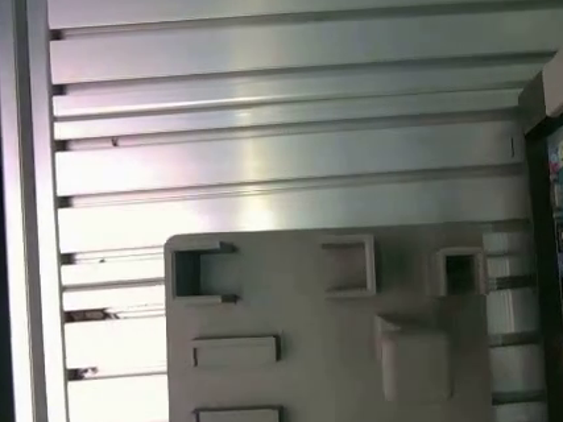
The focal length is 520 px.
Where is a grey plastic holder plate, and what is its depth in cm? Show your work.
Position in the image: (305, 332)
Opposite edges: (169, 383), (488, 370)
Apparent span = sqrt((488 - 169)^2 + (383 - 370)^2) = 319 px
Real span ≈ 21.4 cm
Distance from the camera = focal length * real span / apparent span = 520 * 21.4 / 319 = 34.9 cm
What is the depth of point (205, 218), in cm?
36.0
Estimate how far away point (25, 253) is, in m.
0.36
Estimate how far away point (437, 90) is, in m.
0.37
